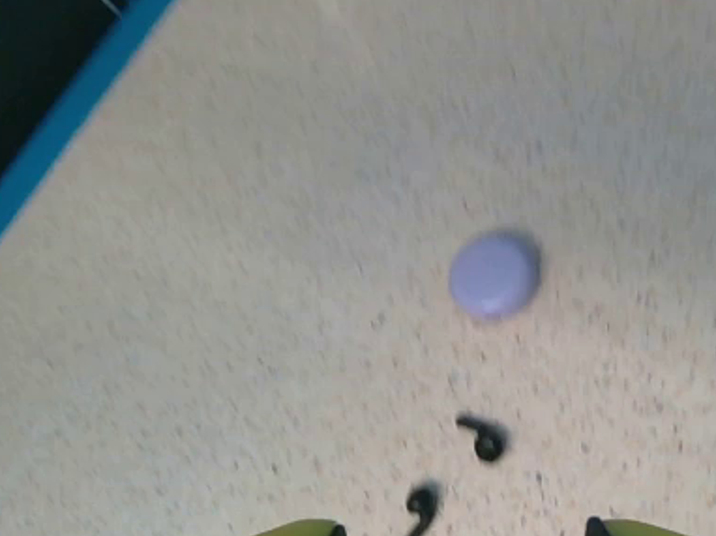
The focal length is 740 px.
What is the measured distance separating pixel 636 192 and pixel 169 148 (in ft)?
1.247

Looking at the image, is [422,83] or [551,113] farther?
[422,83]

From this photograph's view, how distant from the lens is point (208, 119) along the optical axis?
23.99 inches

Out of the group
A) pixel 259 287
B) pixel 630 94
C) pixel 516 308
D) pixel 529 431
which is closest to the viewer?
pixel 529 431

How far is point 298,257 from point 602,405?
22.6 cm

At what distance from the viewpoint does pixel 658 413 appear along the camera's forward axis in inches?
13.10

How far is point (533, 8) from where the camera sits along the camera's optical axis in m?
0.494

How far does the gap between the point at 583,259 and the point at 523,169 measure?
0.076 meters

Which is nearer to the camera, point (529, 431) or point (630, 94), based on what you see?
point (529, 431)

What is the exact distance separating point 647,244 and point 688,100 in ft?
0.313

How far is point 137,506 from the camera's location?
1.510ft

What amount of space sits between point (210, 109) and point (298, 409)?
28.9 cm

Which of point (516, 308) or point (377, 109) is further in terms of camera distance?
point (377, 109)

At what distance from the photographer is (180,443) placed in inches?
18.41

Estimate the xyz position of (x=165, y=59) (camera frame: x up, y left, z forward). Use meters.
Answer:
(0.186, 0.168, 0.681)

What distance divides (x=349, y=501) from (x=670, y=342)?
0.612 feet

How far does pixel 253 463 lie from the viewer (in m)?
0.433

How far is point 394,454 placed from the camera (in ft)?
1.285

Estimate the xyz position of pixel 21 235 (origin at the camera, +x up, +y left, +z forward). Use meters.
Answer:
(0.027, 0.281, 0.658)

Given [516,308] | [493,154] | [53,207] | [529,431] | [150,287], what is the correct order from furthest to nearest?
[53,207] → [150,287] → [493,154] → [516,308] → [529,431]

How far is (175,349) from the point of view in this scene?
1.664 feet

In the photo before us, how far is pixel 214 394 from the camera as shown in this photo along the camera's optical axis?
0.472 metres

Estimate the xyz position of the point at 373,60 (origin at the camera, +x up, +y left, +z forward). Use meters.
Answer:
(0.153, -0.013, 0.548)
